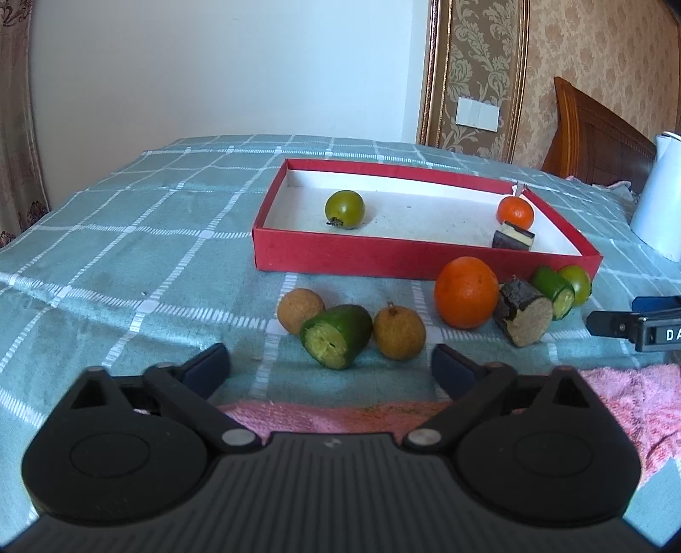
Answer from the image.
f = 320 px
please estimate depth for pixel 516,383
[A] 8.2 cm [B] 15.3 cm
A
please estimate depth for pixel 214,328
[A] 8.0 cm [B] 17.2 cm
B
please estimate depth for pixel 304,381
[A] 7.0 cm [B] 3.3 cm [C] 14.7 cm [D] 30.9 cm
C
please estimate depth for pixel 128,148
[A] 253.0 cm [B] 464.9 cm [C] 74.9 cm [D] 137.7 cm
C
